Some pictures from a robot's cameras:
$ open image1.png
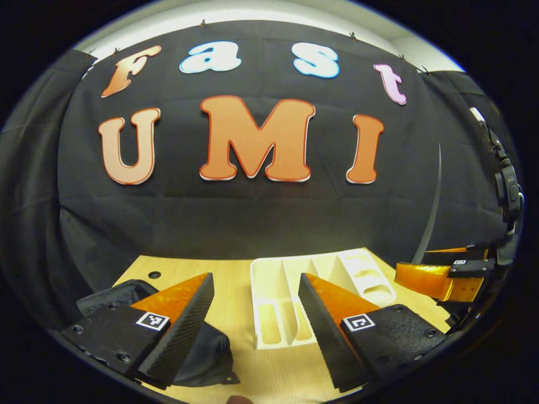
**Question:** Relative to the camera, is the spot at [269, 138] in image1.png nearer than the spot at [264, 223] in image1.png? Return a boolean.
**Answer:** true

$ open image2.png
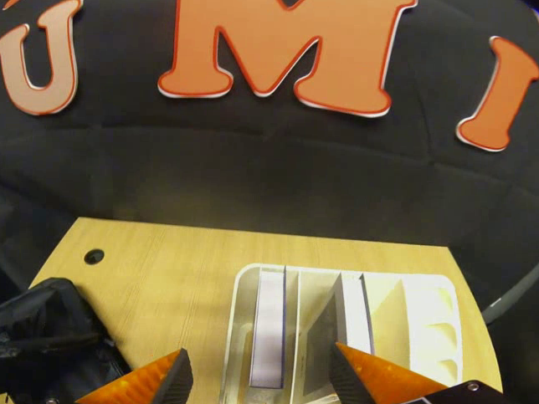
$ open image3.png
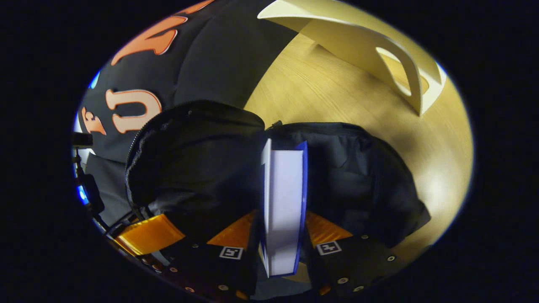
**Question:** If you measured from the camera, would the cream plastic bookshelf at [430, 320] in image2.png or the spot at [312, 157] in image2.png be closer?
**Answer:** The cream plastic bookshelf at [430, 320] in image2.png is closest.

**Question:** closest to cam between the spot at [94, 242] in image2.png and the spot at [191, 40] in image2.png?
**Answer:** The spot at [191, 40] in image2.png is nearer.

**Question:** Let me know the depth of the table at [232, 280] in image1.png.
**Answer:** Estimated at 58.4cm.

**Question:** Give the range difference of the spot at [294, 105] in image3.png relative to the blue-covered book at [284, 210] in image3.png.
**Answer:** Just about 19.9cm.

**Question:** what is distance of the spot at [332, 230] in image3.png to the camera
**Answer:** I'd estimate 8.6cm.

